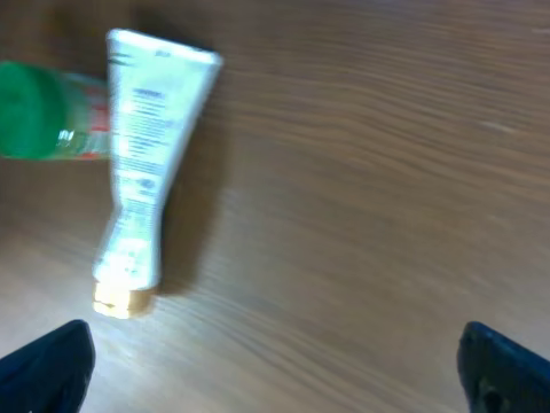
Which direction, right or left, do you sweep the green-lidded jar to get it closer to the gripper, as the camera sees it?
right
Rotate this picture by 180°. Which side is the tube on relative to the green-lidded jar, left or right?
left
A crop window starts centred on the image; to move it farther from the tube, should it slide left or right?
right
